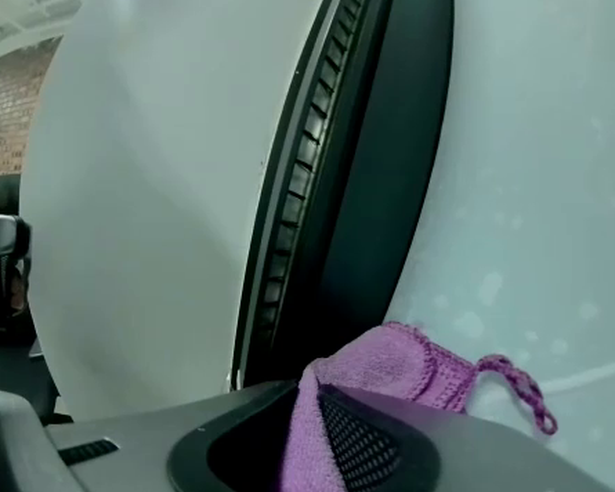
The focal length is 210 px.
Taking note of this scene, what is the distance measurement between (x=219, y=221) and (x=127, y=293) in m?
0.12

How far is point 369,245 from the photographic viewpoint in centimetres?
12.5

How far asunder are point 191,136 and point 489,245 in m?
0.23

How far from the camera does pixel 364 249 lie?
0.12 metres

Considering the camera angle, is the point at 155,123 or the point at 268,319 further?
the point at 155,123

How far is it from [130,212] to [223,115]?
12.0 cm

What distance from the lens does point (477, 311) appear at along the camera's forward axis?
0.07 m

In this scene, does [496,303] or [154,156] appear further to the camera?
[154,156]

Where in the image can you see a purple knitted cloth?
(405, 362)

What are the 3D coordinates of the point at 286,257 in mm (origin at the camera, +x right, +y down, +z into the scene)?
(-11, 6, 113)

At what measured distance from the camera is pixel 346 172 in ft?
0.37

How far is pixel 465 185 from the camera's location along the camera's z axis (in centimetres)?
9.4

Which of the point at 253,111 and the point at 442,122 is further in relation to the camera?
the point at 253,111

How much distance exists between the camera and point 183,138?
0.545 feet

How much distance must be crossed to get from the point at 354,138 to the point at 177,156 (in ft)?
0.50

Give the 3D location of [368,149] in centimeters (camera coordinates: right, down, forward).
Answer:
(3.4, -5.6, 11.5)

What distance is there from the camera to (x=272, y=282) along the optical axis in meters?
0.11

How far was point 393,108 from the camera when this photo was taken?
113 mm
